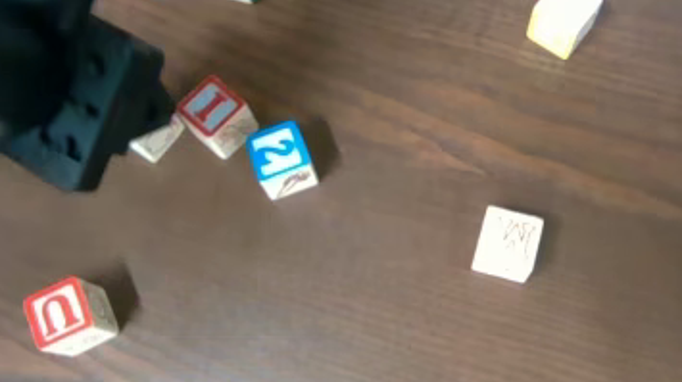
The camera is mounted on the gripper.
Which way, left or right in the image, would the red-printed block located at [72, 319] be shoved if the pale block located at [508, 250] were pushed straight into it?
A: left
B: right
Answer: A
To pan the camera from the red-printed block located at [72, 319] toward the pale block located at [508, 250], which way should it not turn, left or right?
A: right
B: left
Answer: B
Which of the pale block located at [508, 250] or the red-printed block located at [72, 319] sits with a smaller gap to the image's upper border?
A: the red-printed block
B: the pale block
Answer: B
